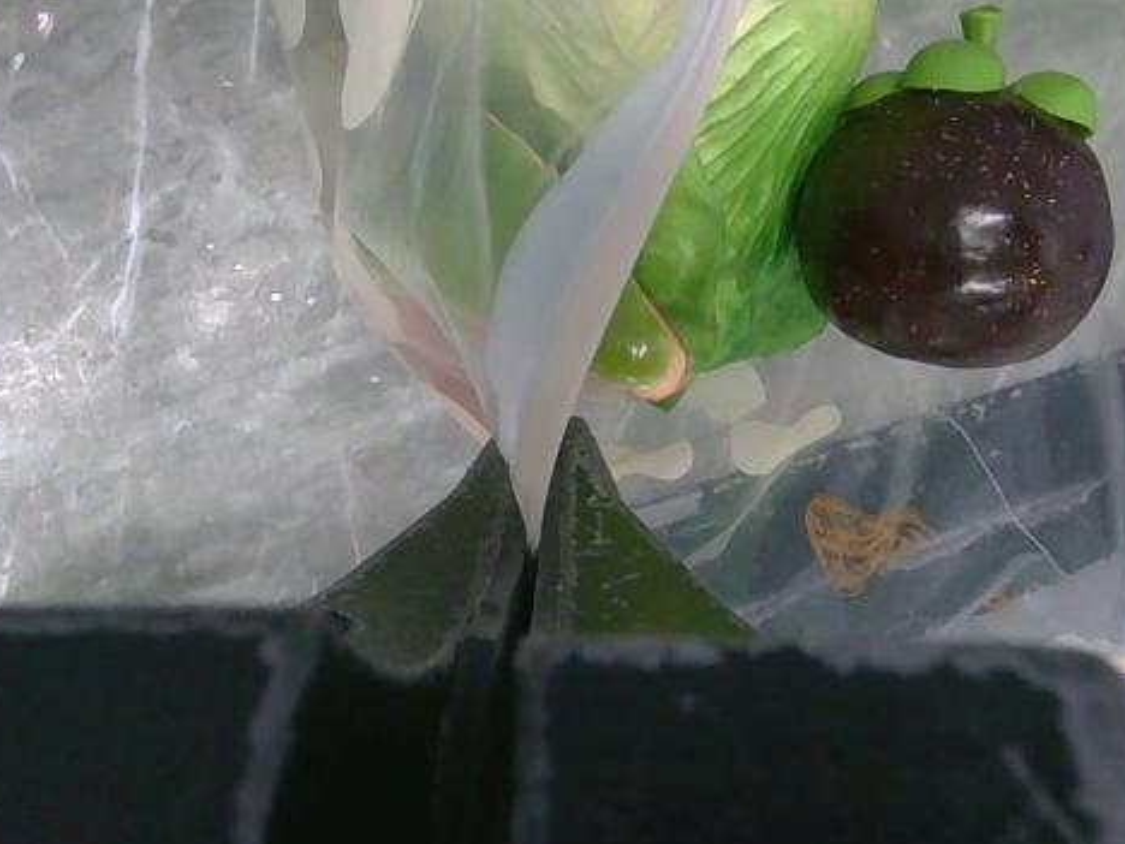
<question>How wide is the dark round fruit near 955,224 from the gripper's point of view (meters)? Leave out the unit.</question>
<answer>0.062</answer>
